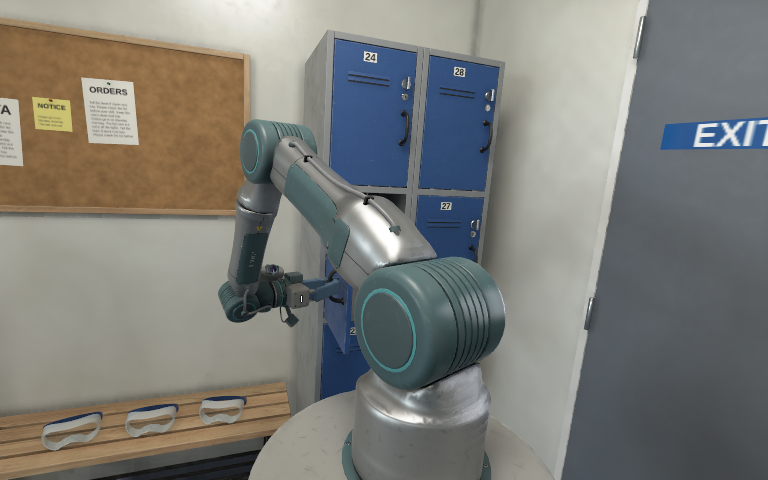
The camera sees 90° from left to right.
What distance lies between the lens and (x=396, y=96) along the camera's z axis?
1.19 meters

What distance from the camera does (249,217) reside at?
28.24 inches

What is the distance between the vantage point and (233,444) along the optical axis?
5.684 feet

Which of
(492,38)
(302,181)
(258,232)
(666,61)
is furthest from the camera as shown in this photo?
(492,38)

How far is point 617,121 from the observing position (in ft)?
3.46

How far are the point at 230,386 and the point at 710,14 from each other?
6.452 ft

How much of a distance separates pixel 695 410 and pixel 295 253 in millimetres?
1372

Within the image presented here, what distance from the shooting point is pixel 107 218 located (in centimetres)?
139.2

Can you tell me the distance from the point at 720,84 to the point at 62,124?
1.85 meters

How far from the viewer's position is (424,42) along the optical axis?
1.64 metres

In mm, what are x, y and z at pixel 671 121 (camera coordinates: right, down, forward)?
(685, -282, 917)

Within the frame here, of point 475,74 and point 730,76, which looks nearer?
point 730,76

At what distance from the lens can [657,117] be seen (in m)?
0.95

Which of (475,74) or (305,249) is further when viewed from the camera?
(305,249)

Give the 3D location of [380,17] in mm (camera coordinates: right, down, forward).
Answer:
(-14, -903, 1562)

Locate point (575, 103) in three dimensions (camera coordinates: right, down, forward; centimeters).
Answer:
(59.6, -42.5, 119.9)

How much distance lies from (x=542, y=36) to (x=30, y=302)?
202.7 centimetres

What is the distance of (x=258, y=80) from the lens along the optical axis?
57.56 inches

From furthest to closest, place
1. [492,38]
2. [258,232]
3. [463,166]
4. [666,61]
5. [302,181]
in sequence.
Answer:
[492,38] > [463,166] > [666,61] > [258,232] > [302,181]

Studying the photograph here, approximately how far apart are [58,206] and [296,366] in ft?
3.57

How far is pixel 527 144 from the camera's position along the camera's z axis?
1403mm

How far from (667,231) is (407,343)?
88.0 centimetres

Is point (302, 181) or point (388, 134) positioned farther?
point (388, 134)
